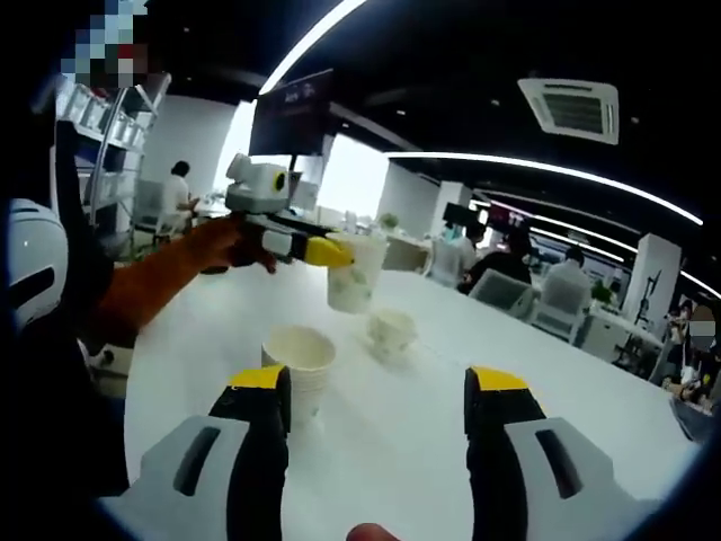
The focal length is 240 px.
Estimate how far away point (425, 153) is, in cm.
482.4
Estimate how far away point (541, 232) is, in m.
5.399
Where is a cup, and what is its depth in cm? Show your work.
Pixel: (352, 284)
Opposite edges: (328, 273), (379, 273)
Size in pixels = 379 - 328 = 51 px
True size ≈ 5.7 cm
Distance = focal length × true size / size in pixels = 240 × 5.7 / 51 = 26.8 cm
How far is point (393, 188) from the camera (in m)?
6.450
